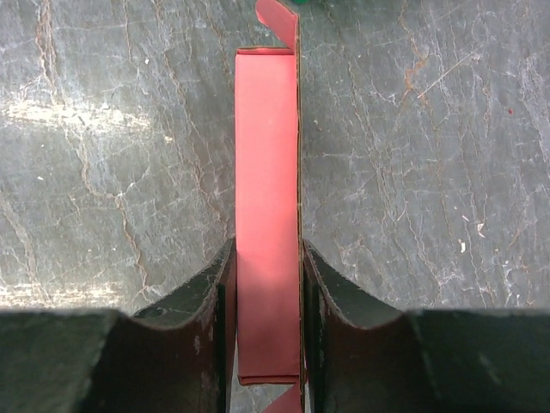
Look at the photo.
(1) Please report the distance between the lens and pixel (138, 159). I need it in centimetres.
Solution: It's about 18.5 centimetres away.
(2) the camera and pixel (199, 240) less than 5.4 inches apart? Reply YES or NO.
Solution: NO
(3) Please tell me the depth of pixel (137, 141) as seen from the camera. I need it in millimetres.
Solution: It's roughly 185 millimetres from the lens.
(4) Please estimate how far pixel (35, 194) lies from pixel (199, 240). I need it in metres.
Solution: They're about 0.086 metres apart.
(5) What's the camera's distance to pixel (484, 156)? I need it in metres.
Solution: Roughly 0.278 metres.
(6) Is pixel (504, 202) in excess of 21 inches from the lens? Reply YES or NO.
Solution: NO
